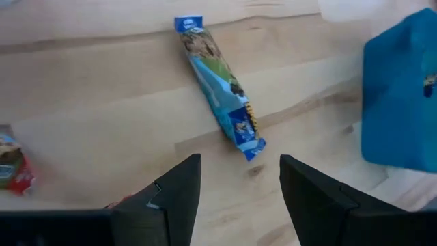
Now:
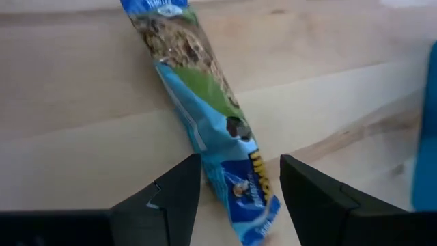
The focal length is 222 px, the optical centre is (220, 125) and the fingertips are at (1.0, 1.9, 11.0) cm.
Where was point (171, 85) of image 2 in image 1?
[198, 68]
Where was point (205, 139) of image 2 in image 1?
[219, 99]
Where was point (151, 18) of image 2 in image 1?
[189, 34]
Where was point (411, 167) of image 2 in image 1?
[358, 128]
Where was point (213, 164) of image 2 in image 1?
[223, 115]
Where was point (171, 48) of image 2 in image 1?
[199, 48]
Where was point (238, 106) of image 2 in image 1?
[236, 79]
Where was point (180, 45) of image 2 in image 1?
[204, 47]
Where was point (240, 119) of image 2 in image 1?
[237, 85]
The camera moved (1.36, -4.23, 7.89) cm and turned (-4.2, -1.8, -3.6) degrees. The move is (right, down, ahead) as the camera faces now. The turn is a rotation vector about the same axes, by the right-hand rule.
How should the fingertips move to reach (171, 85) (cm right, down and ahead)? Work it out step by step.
Same point in image 1: (198, 68)
Lens distortion: small
With the camera's turn undone = (198, 68) rotated by (4.2, 1.8, 3.6) degrees = (209, 49)
Disparity in x = 209 - 171 = 38 px
Pixels from centre = 209 - 220 = -11 px
Depth = (focal length × move right - pixels from centre × move ahead) / disparity = (222 × 1.36 - (-11) × 7.89) / 38 = (301.92 - (-86.79)) / 38 = 388.71 / 38 = 10.2 cm
Right of the camera = (x - centre x) × depth / focal length = (171 - 220) × 10.2 / 222 = -2.3 cm
Down from the camera = (y - centre y) × depth / focal length = (85 - 125) × 10.2 / 222 = -1.8 cm
Offset = (right, down, depth) - fingertips = (-2.3, -1.8, 10.2) - (1.0, 1.9, 11.0) = (-3.3, -3.7, -0.8) cm
Between the fingers? no
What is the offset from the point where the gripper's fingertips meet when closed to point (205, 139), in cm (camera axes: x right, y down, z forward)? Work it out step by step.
Same point in image 1: (219, 99)
Lens distortion: small
With the camera's turn undone = (219, 99) rotated by (4.2, 1.8, 3.6) degrees = (228, 83)
Disparity in y = 83 - 139 = -56 px
Pixels from centre = 83 - 125 = -42 px
Depth = (focal length × move down - pixels from centre × move ahead) / disparity = (222 × (-4.23) - (-42) × 7.89) / (-56) = (-939.06 - (-331.38)) / (-56) = -607.68 / (-56) = 10.9 cm
Right of the camera = (x - centre x) × depth / focal length = (205 - 220) × 10.9 / 222 = -0.7 cm
Down from the camera = (y - centre y) × depth / focal length = (139 - 125) × 10.9 / 222 = 0.7 cm
Offset = (right, down, depth) - fingertips = (-0.7, 0.7, 10.9) - (1.0, 1.9, 11.0) = (-1.7, -1.2, -0.1) cm
Between the fingers? maybe
